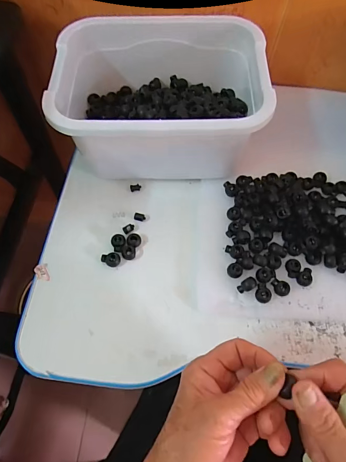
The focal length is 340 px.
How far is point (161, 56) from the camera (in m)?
0.380
